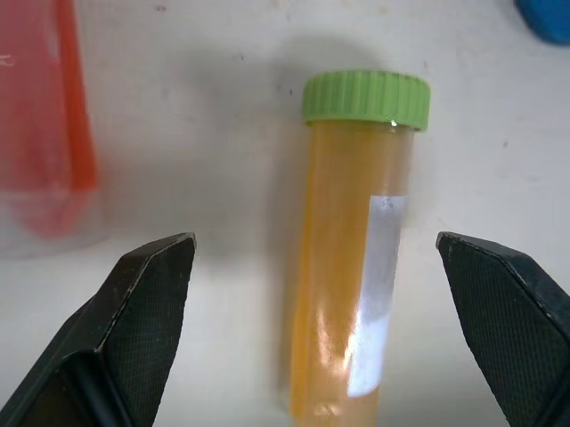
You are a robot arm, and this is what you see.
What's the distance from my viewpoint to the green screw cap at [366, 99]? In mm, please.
91 millimetres.
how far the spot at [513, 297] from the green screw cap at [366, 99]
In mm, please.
57 millimetres.
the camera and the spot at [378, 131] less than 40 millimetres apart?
No.
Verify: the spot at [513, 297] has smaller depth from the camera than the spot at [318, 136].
Yes.
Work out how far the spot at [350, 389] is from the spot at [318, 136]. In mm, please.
79 millimetres.
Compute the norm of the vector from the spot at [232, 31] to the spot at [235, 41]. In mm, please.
3 millimetres.
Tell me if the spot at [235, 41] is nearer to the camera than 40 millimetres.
No.
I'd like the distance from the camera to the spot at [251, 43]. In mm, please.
109 millimetres.
